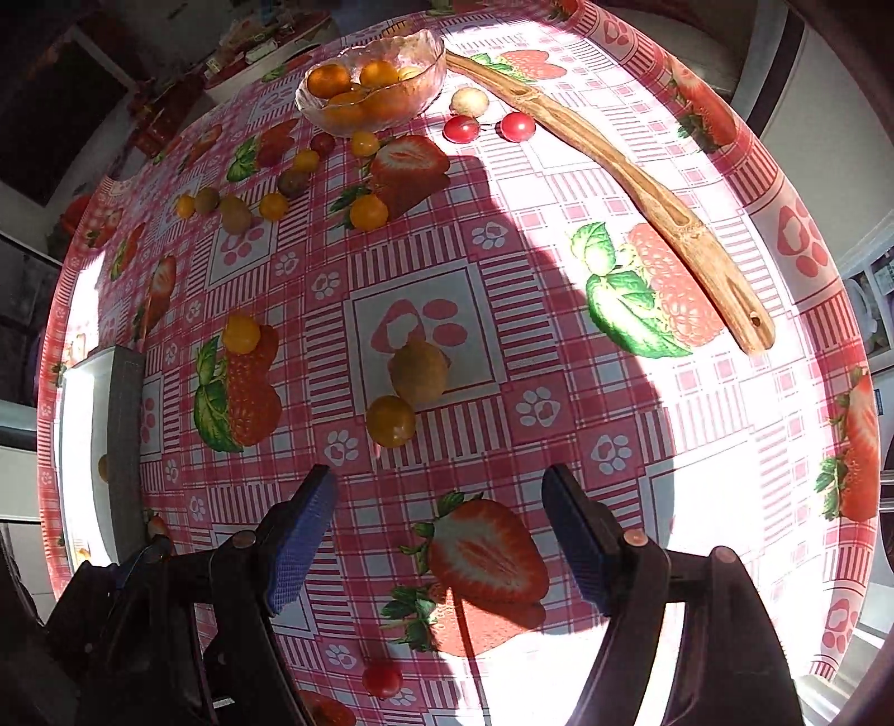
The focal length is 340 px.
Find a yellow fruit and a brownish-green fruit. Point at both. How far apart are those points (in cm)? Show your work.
Yellow fruit: pixel (390, 421), depth ≈ 14.6 cm
Brownish-green fruit: pixel (419, 371), depth ≈ 14.4 cm
Gap in the image plane ≈ 2.5 cm
Depth gap = 14.6 - 14.4 = 0.2 cm
Total distance = √(gap in the image plane² + depth gap²) = √(2.5² + 0.2²) = 2.5 cm
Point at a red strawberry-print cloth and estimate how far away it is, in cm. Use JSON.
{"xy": [503, 301], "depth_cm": 16.1}
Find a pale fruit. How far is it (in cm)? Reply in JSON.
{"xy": [467, 101], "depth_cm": 17.8}
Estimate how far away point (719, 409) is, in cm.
12.7
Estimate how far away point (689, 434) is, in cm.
12.9
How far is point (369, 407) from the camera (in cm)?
15.2
